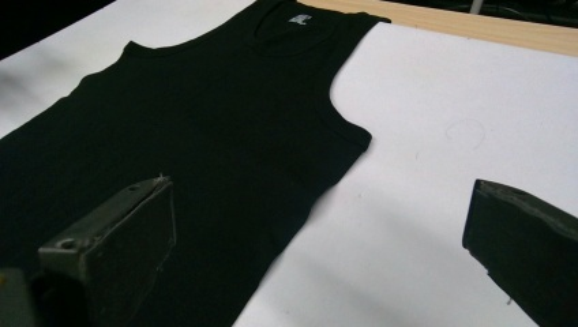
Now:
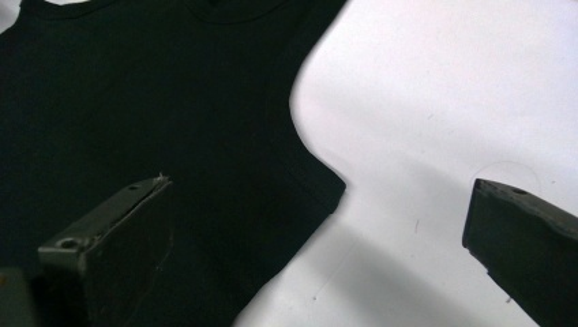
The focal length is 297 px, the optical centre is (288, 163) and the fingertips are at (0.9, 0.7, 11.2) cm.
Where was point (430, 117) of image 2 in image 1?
[418, 102]
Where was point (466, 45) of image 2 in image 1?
[435, 66]
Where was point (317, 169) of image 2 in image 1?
[353, 128]
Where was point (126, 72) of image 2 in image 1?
[210, 85]
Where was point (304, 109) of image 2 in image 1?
[340, 99]
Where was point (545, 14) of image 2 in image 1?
[479, 49]
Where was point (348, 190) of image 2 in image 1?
[373, 139]
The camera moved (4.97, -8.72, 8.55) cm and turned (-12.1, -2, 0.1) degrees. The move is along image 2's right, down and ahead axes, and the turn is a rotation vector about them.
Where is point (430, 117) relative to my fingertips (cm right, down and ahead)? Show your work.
In image 1: (418, 102)
Lens distortion: small
With the camera's turn undone = (418, 102) rotated by (12.1, 2, -0.1) degrees = (440, 31)
Shift in y = 31 - 117 = -86 px
Pixels from centre = 31 - 163 = -132 px
Depth = (focal length × move down - pixels from centre × move ahead) / shift = (297 × (-8.72) - (-132) × 8.55) / (-86) = (-2589.84 - (-1128.6)) / (-86) = -1461.24 / (-86) = 17.0 cm
Right of the camera = (x - centre x) × depth / focal length = (430 - 288) × 17.0 / 297 = 8.1 cm
Down from the camera = (y - centre y) × depth / focal length = (117 - 163) × 17.0 / 297 = -2.6 cm
Offset = (right, down, depth) - fingertips = (8.1, -2.6, 17.0) - (0.9, 0.7, 11.2) = (7.2, -3.3, 5.8) cm
Between the fingers? no
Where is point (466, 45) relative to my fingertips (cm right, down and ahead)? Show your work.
In image 1: (435, 66)
Lens distortion: small
With the camera's turn undone = (435, 66) rotated by (12.1, 2, -0.1) degrees = (464, -13)
Shift in y = -13 - 45 = -58 px
Pixels from centre = -13 - 163 = -176 px
Depth = (focal length × move down - pixels from centre × move ahead) / shift = (297 × (-8.72) - (-176) × 8.55) / (-58) = (-2589.84 - (-1504.8)) / (-58) = -1085.04 / (-58) = 18.7 cm
Right of the camera = (x - centre x) × depth / focal length = (466 - 288) × 18.7 / 297 = 11.2 cm
Down from the camera = (y - centre y) × depth / focal length = (45 - 163) × 18.7 / 297 = -7.4 cm
Offset = (right, down, depth) - fingertips = (11.2, -7.4, 18.7) - (0.9, 0.7, 11.2) = (10.3, -8.1, 7.5) cm
Between the fingers? no
